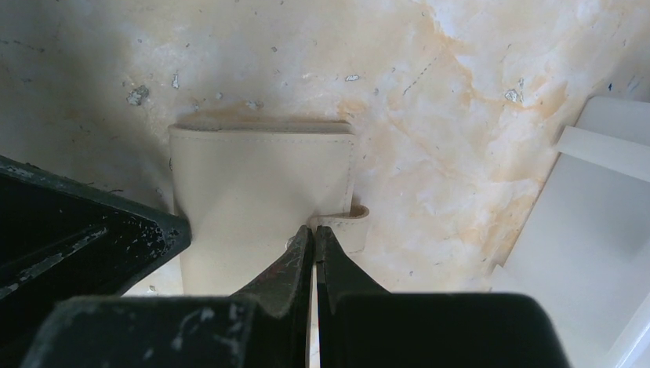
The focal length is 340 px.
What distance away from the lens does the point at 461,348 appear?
30 mm

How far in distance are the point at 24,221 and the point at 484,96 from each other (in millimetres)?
185

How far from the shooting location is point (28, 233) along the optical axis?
3.60 inches

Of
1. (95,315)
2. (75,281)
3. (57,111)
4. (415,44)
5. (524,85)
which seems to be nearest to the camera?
(95,315)

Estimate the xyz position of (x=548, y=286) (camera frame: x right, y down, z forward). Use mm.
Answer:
(122, 56, 183)

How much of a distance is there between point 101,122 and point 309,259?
96 millimetres

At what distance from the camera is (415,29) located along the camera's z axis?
0.15 meters

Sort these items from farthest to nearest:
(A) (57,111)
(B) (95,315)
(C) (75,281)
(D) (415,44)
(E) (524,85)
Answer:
1. (E) (524,85)
2. (D) (415,44)
3. (A) (57,111)
4. (C) (75,281)
5. (B) (95,315)

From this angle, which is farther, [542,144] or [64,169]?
[542,144]

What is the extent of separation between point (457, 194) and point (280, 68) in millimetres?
116

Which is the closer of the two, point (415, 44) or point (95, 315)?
point (95, 315)

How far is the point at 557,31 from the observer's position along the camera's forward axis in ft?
0.53

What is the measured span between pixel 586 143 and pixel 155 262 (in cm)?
20.7

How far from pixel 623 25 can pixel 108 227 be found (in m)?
0.25

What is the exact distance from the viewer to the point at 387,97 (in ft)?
0.51

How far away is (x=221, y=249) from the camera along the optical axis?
0.492 feet

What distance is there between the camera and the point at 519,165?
189mm

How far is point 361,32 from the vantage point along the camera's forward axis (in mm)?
141

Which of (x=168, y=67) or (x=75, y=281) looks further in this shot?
(x=168, y=67)

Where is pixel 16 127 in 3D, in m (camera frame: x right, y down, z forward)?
(-0.113, -0.021, 0.124)

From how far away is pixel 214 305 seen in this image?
0.03 meters

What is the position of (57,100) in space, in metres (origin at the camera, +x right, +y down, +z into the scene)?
(-0.098, -0.030, 0.124)

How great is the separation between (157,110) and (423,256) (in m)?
0.16
